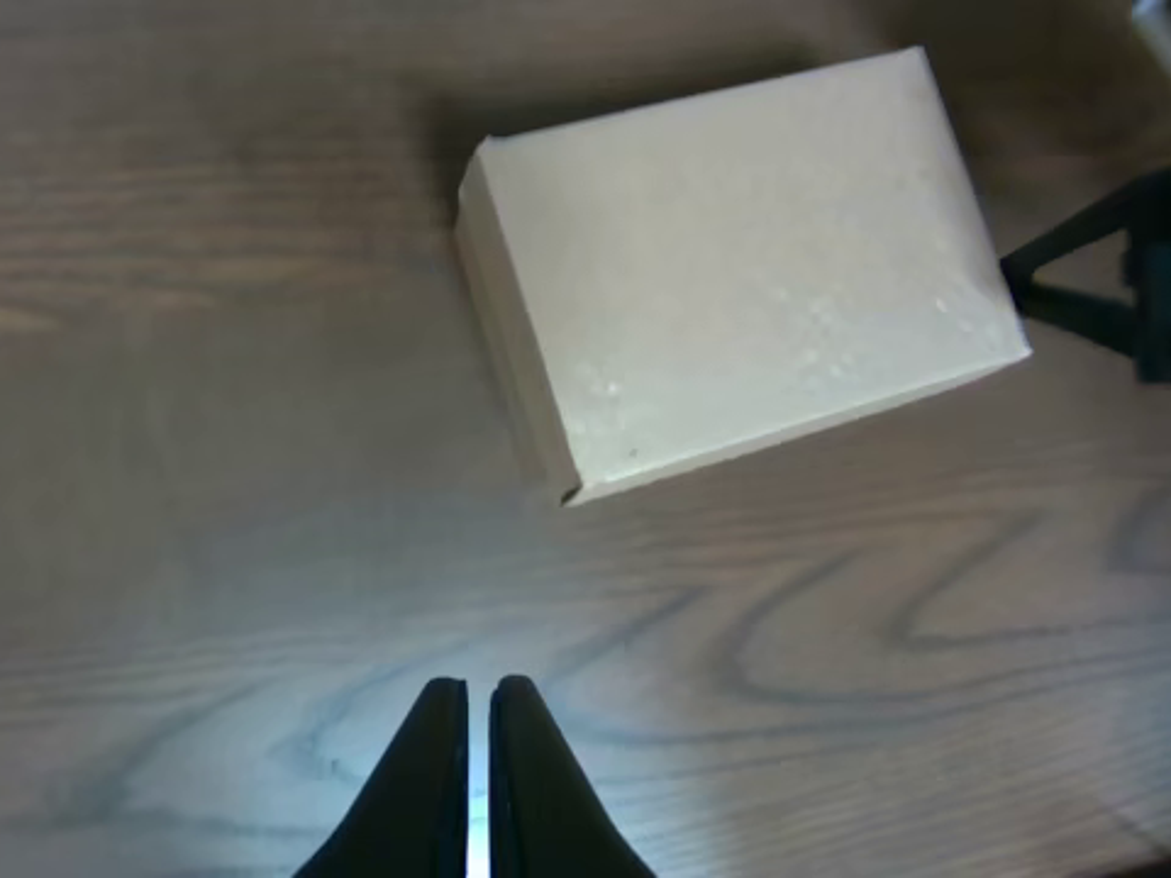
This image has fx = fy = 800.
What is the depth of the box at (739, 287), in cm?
31.0
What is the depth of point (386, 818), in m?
0.061
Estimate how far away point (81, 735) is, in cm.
35.4
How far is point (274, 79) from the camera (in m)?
0.391
